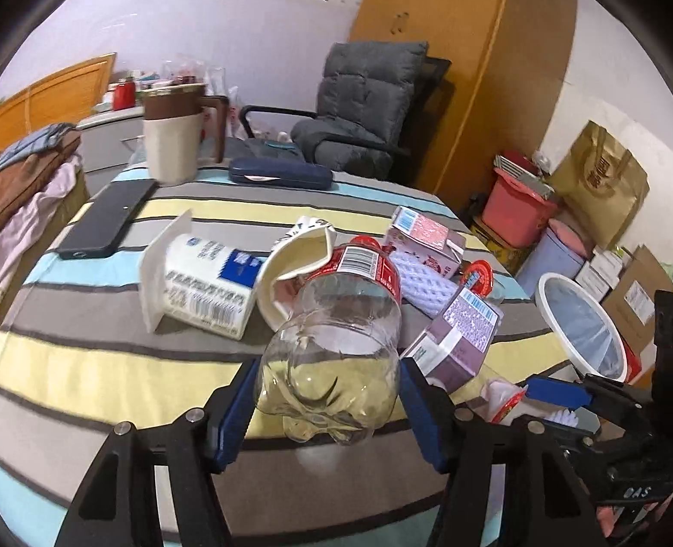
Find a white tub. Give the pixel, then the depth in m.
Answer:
[200, 286], 0.120 m

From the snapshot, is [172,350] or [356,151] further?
[356,151]

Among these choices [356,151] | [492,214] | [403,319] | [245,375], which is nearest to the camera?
[245,375]

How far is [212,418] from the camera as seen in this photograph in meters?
0.067

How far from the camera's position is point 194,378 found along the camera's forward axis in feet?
0.403

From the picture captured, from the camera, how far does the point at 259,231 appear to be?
247 mm

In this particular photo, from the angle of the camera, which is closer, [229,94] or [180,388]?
[180,388]

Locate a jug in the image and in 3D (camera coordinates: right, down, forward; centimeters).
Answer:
(174, 133), at (-19.2, -17.3, 24.3)

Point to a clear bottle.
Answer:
(333, 357)

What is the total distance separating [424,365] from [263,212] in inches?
8.88

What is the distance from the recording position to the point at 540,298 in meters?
0.301

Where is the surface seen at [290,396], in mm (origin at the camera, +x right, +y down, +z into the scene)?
(-16, 41, 81)

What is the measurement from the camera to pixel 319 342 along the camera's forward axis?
0.305 ft

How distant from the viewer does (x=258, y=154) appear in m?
0.595

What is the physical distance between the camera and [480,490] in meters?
0.039

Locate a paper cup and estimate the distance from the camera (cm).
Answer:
(297, 267), 14.0 cm

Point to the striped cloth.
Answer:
(75, 366)

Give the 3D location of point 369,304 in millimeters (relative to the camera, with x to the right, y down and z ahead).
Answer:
(14, 14, 115)

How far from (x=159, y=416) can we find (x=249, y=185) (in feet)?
0.966

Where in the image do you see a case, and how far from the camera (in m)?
[279,173], 0.336 m

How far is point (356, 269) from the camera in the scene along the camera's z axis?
13.5 centimetres

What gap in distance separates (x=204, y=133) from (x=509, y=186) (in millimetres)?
1090

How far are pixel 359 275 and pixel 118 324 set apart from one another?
15.6 centimetres
